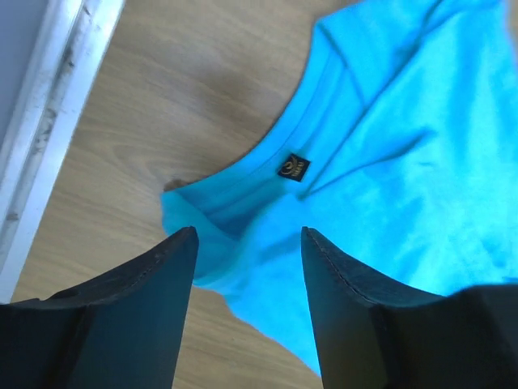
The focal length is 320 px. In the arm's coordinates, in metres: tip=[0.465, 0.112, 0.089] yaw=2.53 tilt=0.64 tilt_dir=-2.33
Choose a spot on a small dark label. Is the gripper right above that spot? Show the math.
Small dark label: at (294, 169)
Spot straight below the gripper: (241, 198)
Gap right in the picture ≈ 0.034 m
Gap up in the picture ≈ 0.020 m
Picture right, in the arm's axes = (cos(yaw), sin(yaw)) = (cos(2.53), sin(2.53)) = (-0.819, 0.574)
Picture up, in the arm's axes = (-sin(yaw), cos(yaw)) = (-0.574, -0.819)
Move = gap right × picture right + gap up × picture up = 0.034 × (-0.819, 0.574) + 0.020 × (-0.574, -0.819) = (-0.039, 0.003) m
New position = tip + move = (0.465, 0.112) + (-0.039, 0.003) = (0.426, 0.115) m
Distance to move = √((-0.039)² + 0.003²) = 0.039 m
Lined up (within 0.02 m)? 0.039 ≥ 0.02, so no
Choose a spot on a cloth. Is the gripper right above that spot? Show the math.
Cloth: at (400, 113)
Spot straight below the gripper: (241, 198)
Gap right in the picture ≈ 0.104 m
Gap up in the picture ≈ 0.054 m
Picture right, in the arm's axes = (cos(yaw), sin(yaw)) = (cos(2.53), sin(2.53)) = (-0.819, 0.574)
Picture up, in the arm's axes = (-sin(yaw), cos(yaw)) = (-0.574, -0.819)
Move = gap right × picture right + gap up × picture up = 0.104 × (-0.819, 0.574) + 0.054 × (-0.574, -0.819) = (-0.116, 0.015) m
New position = tip + move = (0.465, 0.112) + (-0.116, 0.015) = (0.349, 0.127) m
Distance to move = √((-0.116)² + 0.015²) = 0.117 m
Lined up (within 0.02 m)? 0.117 ≥ 0.02, so no
